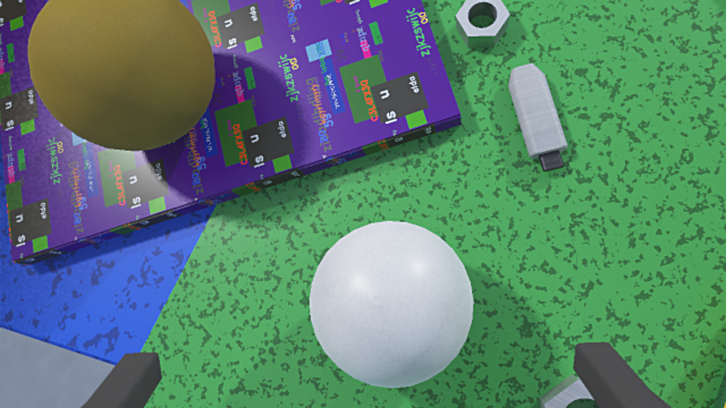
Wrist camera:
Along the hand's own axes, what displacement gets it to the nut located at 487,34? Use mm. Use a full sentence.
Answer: Using the gripper's own axes, the move from the fingertips to the nut located at 487,34 is 51 millimeters to the right, 74 millimeters up and 124 millimeters forward.
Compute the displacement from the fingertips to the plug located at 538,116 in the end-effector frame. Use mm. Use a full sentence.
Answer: Your fingertips get to the plug located at 538,116 if you move the hand 69 millimeters to the right, 43 millimeters up and 105 millimeters forward.
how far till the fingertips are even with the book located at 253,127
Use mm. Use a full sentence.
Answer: The approach depth from the fingertips to the book located at 253,127 is about 126 millimeters.
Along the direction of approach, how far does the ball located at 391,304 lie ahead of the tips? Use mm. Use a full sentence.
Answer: Along where the gripper points, the separation between its tips and the ball located at 391,304 is 38 millimeters.
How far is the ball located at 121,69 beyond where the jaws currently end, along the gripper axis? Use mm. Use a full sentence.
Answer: In the gripper's forward direction, the gap from the tips to the ball located at 121,69 measures 80 millimeters.
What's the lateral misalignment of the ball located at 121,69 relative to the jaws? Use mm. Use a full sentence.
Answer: Lining my fingers up with the ball located at 121,69 takes a sideways move of 82 millimeters to the left.
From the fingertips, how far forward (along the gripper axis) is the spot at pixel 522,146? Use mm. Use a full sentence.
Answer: The spot at pixel 522,146 lies ahead of the gripper tips, along the gripper axis, by 109 millimeters.
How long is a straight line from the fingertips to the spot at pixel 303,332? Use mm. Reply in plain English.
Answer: Distance from the fingertips to the spot at pixel 303,332: 104 millimeters.
